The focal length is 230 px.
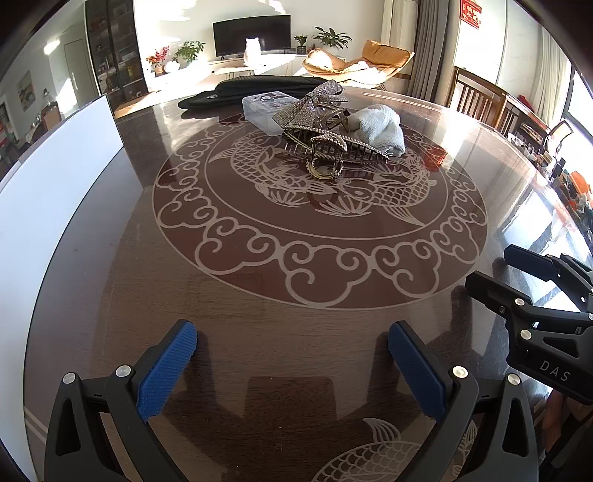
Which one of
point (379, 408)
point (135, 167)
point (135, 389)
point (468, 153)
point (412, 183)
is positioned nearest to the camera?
point (135, 389)

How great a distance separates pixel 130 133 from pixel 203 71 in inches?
99.75

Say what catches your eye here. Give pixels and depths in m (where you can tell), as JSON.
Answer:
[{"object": "clear box", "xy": [263, 111]}, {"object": "pale blue cloth", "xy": [382, 126], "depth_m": 0.200}, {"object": "black bag", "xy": [252, 87], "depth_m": 0.313}]

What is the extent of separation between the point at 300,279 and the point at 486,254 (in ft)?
0.545

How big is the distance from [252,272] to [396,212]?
0.121 m

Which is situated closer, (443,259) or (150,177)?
(443,259)

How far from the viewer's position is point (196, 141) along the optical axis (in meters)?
0.242

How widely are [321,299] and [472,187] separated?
23.9 centimetres

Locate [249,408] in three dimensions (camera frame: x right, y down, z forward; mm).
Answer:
(-20, 74, 93)

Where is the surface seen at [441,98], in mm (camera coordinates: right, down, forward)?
(1567, -1649, 1534)

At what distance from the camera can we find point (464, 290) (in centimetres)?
12.6

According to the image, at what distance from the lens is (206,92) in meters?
0.332

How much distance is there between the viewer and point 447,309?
4.71 inches

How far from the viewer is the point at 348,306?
0.124 metres

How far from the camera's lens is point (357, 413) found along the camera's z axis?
0.295 ft

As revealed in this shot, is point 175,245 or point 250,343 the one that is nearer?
point 250,343

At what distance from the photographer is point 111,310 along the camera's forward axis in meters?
0.118

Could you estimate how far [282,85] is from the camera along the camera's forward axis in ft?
1.060
